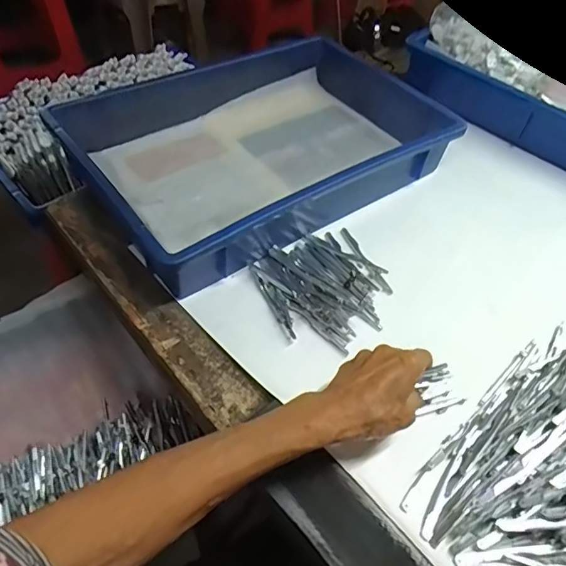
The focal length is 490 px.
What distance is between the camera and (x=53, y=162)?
0.69 m

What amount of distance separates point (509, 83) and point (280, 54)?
0.34 metres

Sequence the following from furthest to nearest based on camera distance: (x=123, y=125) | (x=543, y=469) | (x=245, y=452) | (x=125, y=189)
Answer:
(x=123, y=125), (x=125, y=189), (x=543, y=469), (x=245, y=452)

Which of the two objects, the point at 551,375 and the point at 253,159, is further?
the point at 253,159

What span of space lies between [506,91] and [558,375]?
436 mm

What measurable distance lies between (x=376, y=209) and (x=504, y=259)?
0.16m

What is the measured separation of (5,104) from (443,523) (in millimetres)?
751

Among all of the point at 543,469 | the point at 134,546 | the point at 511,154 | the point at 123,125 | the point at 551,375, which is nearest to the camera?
the point at 134,546

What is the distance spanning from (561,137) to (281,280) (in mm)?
474

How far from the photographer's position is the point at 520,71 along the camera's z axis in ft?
2.36

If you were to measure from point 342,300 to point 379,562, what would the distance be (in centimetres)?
22.6

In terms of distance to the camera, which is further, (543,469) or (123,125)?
(123,125)

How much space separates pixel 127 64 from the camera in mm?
796

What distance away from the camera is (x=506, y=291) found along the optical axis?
0.55 metres

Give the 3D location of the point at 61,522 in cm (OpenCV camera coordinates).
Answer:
(-11.8, 12.7, 25.8)

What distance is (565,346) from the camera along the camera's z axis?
47.7 centimetres

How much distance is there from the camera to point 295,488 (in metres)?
0.35

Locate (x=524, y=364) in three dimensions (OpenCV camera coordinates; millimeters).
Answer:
(231, 78, 464)

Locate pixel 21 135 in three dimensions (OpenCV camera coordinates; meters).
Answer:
(-0.386, -0.217, 0.716)

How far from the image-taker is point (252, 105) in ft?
2.30

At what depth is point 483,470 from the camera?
1.261ft

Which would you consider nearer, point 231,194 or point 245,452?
point 245,452

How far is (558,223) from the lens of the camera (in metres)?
0.61
